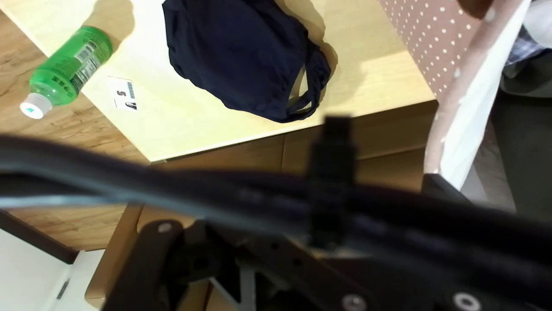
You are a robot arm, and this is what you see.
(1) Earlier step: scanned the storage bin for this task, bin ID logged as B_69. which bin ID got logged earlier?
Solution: Bin B_69
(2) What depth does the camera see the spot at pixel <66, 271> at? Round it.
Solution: ~2.52 meters
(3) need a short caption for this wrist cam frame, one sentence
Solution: A dark navy cloth item, a green bottle and a small label lie on a pale tabletop.
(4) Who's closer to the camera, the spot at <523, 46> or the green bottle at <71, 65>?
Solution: the spot at <523, 46>
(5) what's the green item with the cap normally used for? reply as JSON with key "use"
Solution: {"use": "holding liquid"}
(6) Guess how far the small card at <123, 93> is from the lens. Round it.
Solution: ~0.70 meters
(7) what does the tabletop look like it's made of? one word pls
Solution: Wood
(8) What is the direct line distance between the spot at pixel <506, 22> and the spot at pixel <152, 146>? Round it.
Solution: ~0.81 meters
